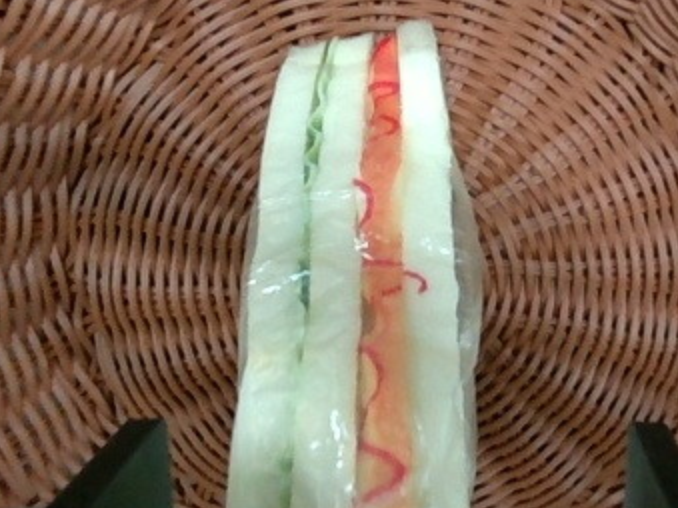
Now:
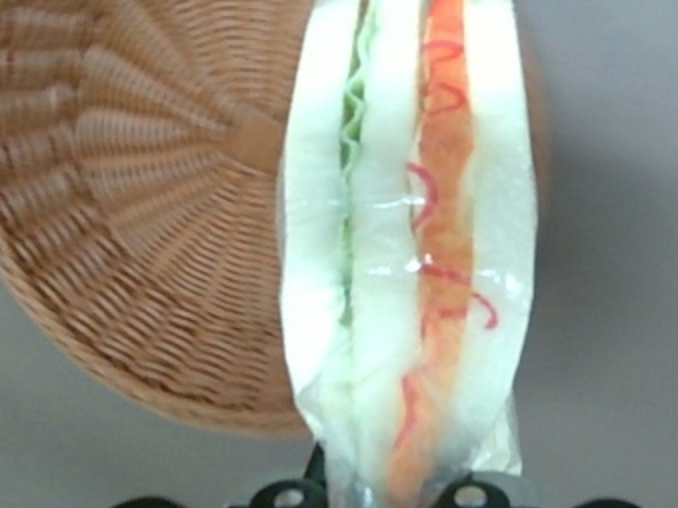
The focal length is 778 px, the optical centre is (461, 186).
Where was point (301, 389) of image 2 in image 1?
moved
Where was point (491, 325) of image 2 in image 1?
moved
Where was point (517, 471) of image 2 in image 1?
moved
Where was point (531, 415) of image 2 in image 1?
out of view
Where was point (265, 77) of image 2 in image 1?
hidden
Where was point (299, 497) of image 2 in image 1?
on the gripper
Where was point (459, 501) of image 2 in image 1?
on the gripper
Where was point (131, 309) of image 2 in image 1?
hidden
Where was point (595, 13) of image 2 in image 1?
out of view
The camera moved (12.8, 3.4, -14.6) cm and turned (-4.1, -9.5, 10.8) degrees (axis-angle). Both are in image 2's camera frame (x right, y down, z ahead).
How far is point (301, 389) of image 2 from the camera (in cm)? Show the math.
In image 1: it moved, so can't triangulate
Estimated depth ~ 14.2 cm
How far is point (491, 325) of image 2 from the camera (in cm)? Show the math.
In image 1: it moved, so can't triangulate
Estimated depth ~ 14.5 cm
